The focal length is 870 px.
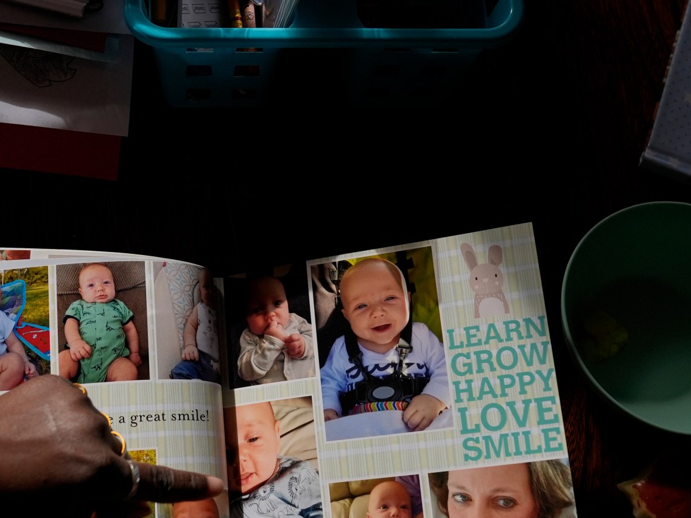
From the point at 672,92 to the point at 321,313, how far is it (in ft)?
1.16

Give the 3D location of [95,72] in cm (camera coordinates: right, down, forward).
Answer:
(-20, -15, 68)

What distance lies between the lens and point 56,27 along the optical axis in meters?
0.62

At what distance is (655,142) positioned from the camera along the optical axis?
75 centimetres

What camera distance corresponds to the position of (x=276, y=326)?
2.26 feet

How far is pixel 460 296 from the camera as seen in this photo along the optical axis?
689 mm

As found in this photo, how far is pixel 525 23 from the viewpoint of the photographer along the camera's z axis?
0.78m

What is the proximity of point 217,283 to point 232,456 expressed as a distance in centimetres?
14

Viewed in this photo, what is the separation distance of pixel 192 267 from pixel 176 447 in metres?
0.14

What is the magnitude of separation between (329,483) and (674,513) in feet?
0.82

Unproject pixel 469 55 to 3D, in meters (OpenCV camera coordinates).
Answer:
(0.09, -0.15, 0.66)

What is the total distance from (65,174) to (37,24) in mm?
136

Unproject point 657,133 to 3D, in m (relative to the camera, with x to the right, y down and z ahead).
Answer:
(0.26, -0.10, 0.75)

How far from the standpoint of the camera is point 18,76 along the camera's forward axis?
2.19ft

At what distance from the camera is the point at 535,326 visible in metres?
0.68

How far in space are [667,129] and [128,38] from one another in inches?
17.7

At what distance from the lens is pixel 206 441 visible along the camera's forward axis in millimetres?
647

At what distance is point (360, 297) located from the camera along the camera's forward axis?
69 centimetres
